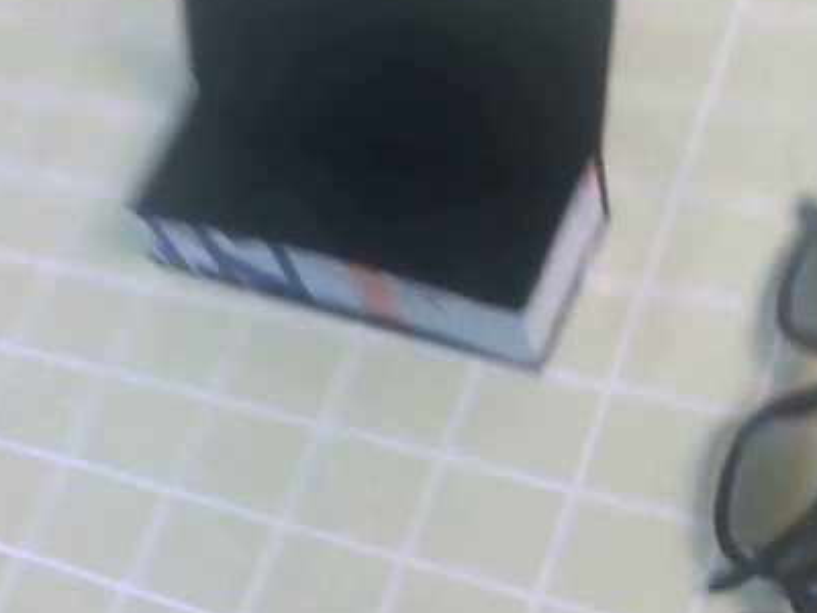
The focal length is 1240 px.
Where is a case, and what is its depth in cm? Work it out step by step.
Position in the image: (391, 135)
Endpoints: (164, 151), (603, 169)
Apparent size = sqrt((603 - 164)^2 + (169 - 151)^2) = 439 px
Actual size: about 16.9 cm
Depth = focal length * actual size / apparent size = 1240 * 16.9 / 439 = 47.7 cm
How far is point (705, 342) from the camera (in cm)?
43.7
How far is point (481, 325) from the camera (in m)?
0.437
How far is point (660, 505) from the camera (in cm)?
41.8
